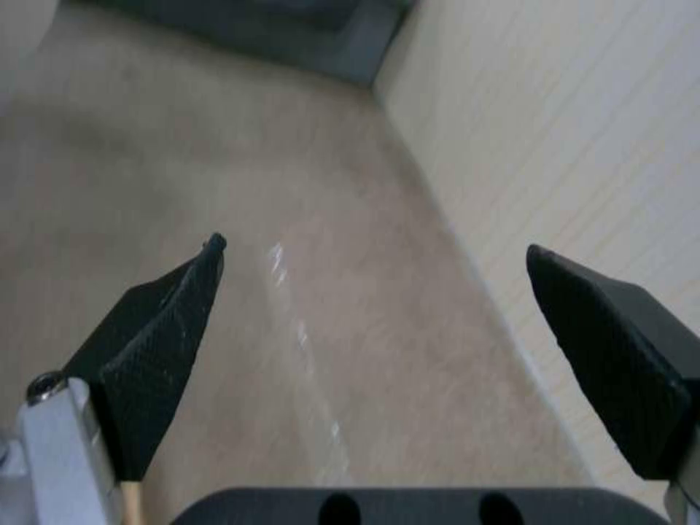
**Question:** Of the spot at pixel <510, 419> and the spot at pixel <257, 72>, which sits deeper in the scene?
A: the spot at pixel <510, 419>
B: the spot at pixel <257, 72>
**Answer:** B

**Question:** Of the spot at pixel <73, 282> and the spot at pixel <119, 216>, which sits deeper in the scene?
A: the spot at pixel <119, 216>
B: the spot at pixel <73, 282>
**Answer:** A

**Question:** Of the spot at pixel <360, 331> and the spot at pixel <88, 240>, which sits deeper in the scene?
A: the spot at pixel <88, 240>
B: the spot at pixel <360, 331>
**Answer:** B

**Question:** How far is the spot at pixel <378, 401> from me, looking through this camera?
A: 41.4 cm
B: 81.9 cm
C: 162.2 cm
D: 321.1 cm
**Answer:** A

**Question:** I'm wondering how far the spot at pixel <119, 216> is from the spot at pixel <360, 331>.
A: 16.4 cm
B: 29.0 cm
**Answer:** B

